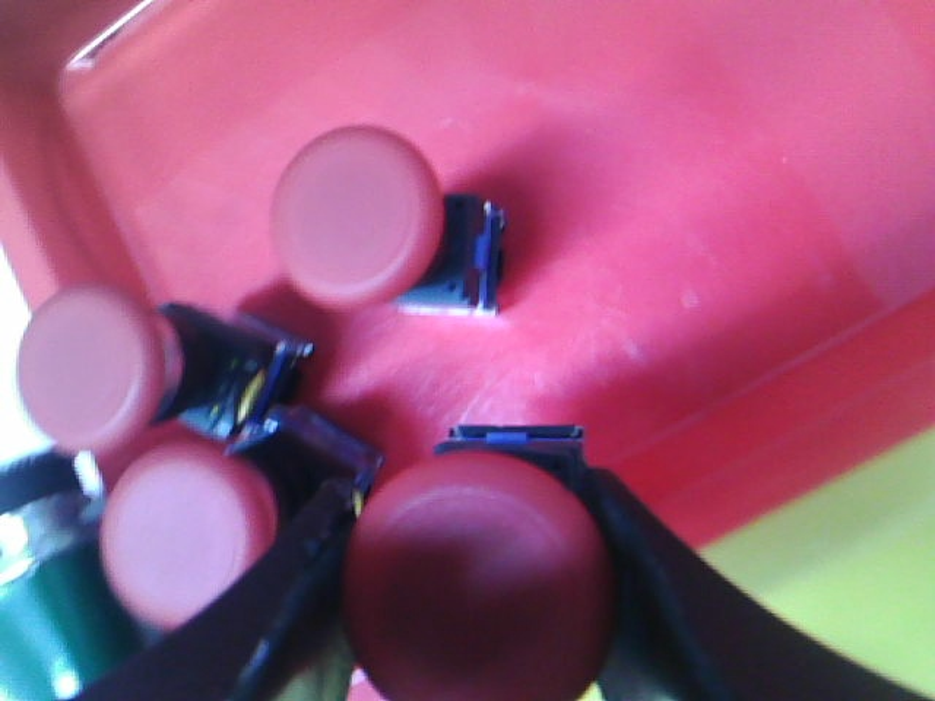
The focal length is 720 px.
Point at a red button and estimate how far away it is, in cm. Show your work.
Location: (476, 593)
Endpoints: (345, 576), (612, 576)
Size in the image = 612 - 345 = 267 px
Actual size ≈ 3.3 cm
Distance = focal length · actual size / size in the image = 720 · 3.3 / 267 = 8.9 cm
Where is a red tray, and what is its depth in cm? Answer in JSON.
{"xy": [700, 189], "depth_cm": 20.7}
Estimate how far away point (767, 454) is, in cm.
17.3
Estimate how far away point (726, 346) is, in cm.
20.2
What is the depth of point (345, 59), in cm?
23.8
